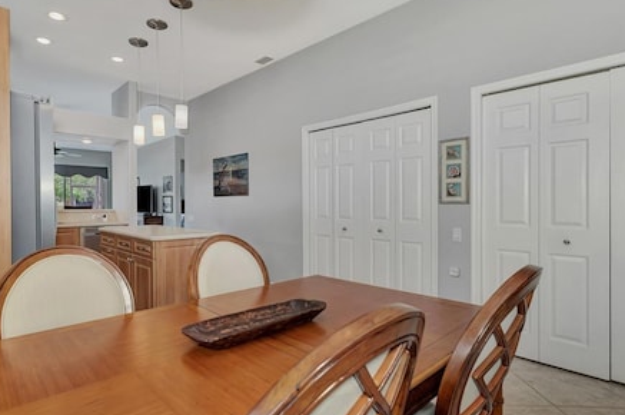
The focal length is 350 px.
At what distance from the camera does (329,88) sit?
392 centimetres

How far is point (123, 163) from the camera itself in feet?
16.9

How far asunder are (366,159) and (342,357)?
328 centimetres

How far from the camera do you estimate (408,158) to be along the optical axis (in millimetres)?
3329

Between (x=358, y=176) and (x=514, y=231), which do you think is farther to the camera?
(x=358, y=176)

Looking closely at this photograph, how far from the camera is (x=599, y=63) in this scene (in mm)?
2457

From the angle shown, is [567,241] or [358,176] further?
[358,176]

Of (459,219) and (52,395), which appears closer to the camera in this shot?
(52,395)

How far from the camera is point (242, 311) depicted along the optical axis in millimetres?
1322

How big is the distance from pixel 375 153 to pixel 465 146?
856mm

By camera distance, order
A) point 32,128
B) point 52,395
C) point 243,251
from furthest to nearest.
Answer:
point 32,128 → point 243,251 → point 52,395

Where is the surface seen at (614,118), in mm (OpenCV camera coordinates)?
(1908, -577, 2462)

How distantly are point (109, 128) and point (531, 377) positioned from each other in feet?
18.1

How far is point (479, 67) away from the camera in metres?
2.91

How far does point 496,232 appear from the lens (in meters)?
2.89

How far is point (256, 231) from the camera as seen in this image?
4.84 meters

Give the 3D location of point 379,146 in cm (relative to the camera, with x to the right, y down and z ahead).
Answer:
(63, -60, 354)

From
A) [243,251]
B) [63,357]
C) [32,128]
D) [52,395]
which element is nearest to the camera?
[52,395]

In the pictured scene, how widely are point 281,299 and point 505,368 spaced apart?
81cm

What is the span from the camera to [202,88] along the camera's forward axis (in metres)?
5.35

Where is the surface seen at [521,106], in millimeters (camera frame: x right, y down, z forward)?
(1520, -751, 2768)

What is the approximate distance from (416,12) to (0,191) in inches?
135

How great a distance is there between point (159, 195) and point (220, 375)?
30.3ft
